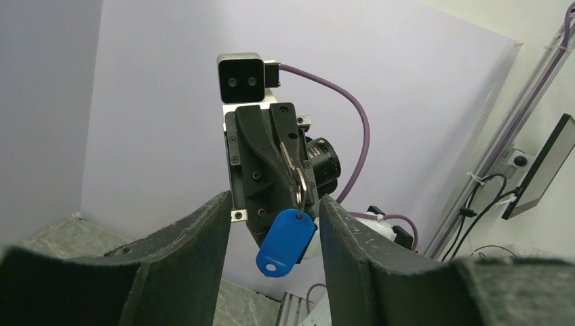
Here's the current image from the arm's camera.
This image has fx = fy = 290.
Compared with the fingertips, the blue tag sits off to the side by 0.8 centimetres right.
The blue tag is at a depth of 15.9 centimetres.
